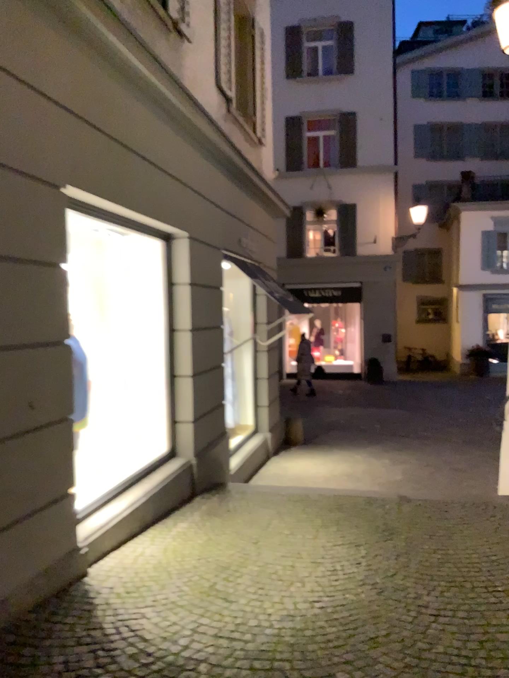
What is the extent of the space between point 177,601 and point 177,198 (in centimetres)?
300

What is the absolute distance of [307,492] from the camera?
480cm

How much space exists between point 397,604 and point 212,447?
2.47m

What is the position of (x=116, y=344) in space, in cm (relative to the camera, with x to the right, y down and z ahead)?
(-119, 11, 496)

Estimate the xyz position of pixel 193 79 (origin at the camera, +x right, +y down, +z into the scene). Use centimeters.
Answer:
(-50, -210, 474)

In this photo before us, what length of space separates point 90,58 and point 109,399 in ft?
9.01

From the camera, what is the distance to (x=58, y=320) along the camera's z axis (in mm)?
2932

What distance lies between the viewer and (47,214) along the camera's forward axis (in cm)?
282

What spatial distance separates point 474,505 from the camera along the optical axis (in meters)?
4.40

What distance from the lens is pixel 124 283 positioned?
16.3ft

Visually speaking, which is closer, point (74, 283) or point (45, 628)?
point (45, 628)

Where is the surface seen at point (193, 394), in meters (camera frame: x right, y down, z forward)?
(-0.52, 0.55, 4.93)

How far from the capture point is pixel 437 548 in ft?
11.6

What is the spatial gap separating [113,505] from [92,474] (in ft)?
3.92

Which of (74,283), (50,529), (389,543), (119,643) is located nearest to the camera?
(119,643)

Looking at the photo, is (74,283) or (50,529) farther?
(74,283)

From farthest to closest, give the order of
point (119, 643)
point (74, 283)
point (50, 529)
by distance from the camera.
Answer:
point (74, 283) → point (50, 529) → point (119, 643)

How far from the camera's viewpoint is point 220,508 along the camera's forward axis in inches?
172

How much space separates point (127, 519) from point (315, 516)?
1.38 m

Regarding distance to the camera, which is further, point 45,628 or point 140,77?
point 140,77

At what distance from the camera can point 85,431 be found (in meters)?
4.74

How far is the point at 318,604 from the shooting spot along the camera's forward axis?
2.78m

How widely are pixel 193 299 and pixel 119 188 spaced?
5.21 feet
